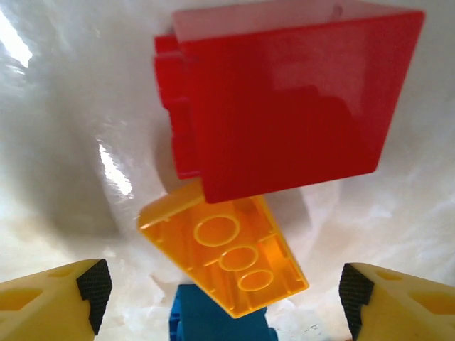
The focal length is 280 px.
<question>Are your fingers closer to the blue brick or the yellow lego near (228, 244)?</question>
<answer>The yellow lego.</answer>
